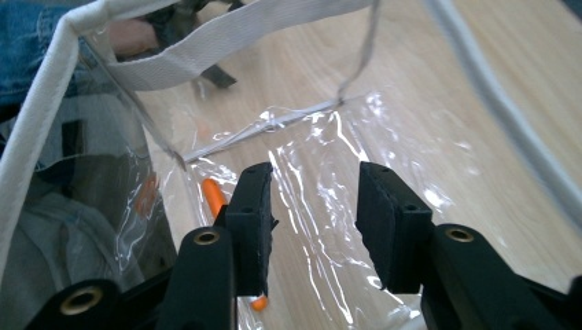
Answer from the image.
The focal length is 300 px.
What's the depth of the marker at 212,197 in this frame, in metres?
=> 0.300
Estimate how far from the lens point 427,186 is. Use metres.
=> 0.320
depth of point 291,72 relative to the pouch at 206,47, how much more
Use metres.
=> 0.183
